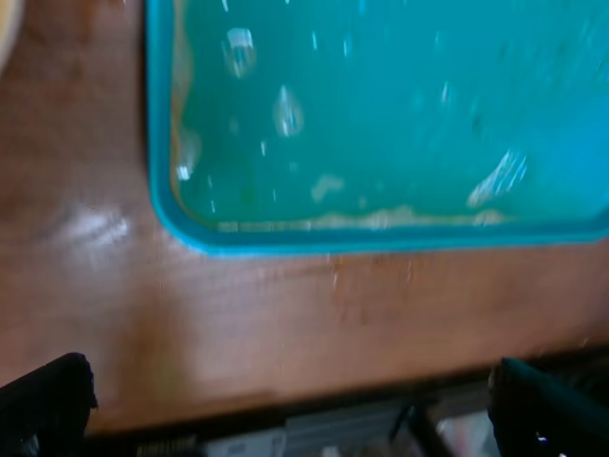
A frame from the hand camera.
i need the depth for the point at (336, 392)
The estimated depth of the point at (336, 392) from the camera is 39.6 cm.
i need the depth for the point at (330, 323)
The estimated depth of the point at (330, 323) from the camera is 33.9 cm.
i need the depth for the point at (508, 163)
The estimated depth of the point at (508, 163) from the camera is 30.6 cm.
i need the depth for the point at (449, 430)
The estimated depth of the point at (449, 430) from the camera is 46.5 cm.
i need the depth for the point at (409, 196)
The estimated depth of the point at (409, 196) from the camera is 29.1 cm.
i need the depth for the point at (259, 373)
The estimated depth of the point at (259, 373) from the camera is 34.2 cm.
